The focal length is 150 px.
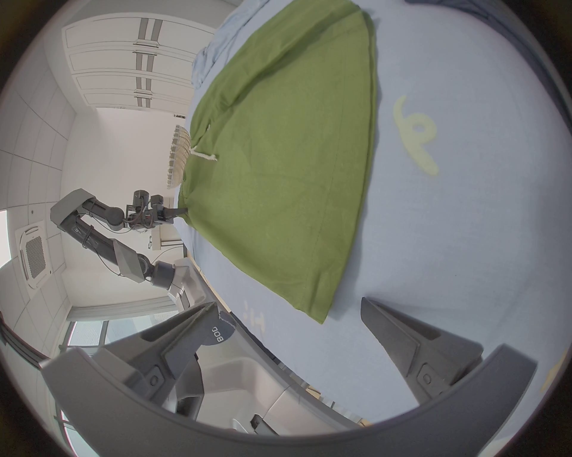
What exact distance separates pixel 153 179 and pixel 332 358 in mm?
3631

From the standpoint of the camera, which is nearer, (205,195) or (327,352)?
(327,352)

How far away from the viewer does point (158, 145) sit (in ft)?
6.98

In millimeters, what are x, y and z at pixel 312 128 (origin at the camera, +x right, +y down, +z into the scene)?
(22, -83, 112)

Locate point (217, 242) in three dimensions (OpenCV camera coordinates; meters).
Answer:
(-0.096, 0.019, 0.206)

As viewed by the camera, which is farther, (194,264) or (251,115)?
(194,264)

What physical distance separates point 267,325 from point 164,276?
39.6 cm

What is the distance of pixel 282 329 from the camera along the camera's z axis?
5.83 inches

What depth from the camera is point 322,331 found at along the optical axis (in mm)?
112

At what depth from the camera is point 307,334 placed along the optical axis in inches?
4.87

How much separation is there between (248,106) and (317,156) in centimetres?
15.3

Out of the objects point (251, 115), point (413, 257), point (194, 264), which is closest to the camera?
point (413, 257)

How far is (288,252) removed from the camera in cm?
13.1

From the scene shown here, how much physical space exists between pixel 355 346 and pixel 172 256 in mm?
3735

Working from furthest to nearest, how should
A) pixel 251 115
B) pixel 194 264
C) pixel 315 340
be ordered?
pixel 194 264 > pixel 251 115 > pixel 315 340

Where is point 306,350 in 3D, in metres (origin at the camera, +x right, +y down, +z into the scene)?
(0.020, 0.118, 0.124)

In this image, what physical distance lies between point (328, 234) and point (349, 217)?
0.063 ft

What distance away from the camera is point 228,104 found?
20.8cm

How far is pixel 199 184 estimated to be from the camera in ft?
0.96

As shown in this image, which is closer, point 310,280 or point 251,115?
point 310,280

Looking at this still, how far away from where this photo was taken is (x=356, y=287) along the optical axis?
93mm

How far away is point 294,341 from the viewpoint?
0.444 feet

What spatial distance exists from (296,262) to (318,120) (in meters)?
0.12
